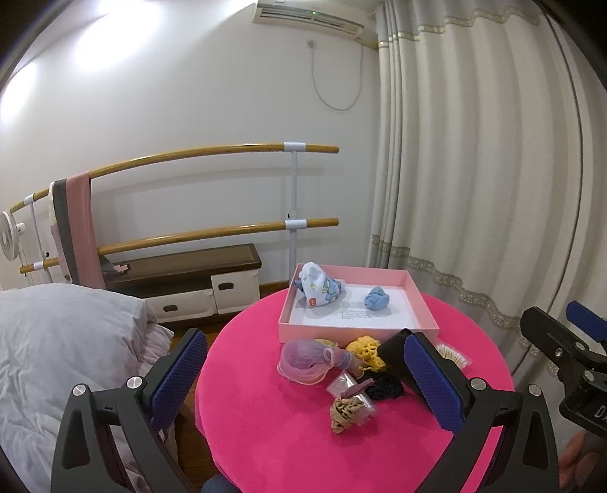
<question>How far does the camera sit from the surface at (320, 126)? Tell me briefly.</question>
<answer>The distance from the camera to the surface at (320, 126) is 161.4 cm.</answer>
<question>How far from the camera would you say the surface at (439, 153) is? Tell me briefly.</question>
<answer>The range from the camera to the surface at (439, 153) is 115.2 cm.</answer>
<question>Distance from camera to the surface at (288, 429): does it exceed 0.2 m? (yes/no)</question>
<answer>yes</answer>
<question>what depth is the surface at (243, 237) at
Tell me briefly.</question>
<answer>The surface at (243, 237) is at a depth of 177.3 cm.</answer>
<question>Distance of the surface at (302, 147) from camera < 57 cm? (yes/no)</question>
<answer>no</answer>
